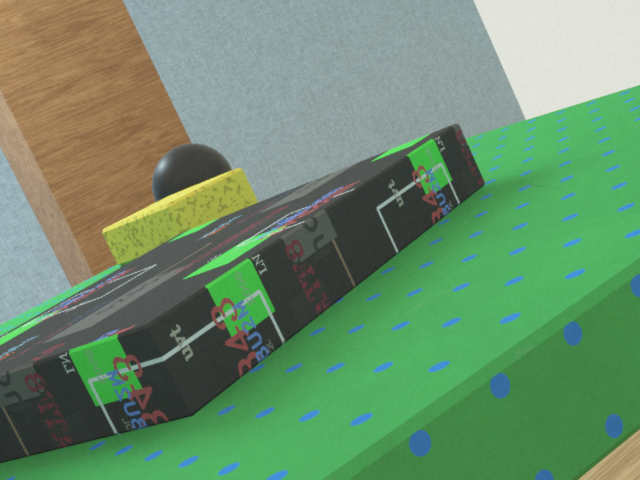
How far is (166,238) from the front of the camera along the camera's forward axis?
0.69 m

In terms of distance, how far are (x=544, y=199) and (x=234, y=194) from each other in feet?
1.25

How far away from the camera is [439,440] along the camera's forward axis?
0.653 feet

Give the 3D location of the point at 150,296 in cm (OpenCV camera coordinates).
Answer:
(-4.9, 1.6, 32.3)

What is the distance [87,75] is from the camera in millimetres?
1925

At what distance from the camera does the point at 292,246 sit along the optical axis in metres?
0.32

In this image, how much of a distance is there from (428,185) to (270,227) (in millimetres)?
62

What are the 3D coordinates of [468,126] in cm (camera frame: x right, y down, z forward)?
(66.7, -51.0, 498.3)

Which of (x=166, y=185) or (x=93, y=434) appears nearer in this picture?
(x=93, y=434)

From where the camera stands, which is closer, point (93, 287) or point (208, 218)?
point (93, 287)

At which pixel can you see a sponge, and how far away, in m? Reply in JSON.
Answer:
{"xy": [178, 215], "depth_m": 0.671}

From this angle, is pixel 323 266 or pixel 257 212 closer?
pixel 323 266

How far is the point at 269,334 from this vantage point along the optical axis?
0.30m

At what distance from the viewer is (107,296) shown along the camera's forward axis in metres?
0.38

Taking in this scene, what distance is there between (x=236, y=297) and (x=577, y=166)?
0.436 ft

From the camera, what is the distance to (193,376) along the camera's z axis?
277mm

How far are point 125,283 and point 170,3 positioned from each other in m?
3.58

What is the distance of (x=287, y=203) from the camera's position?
0.41 meters
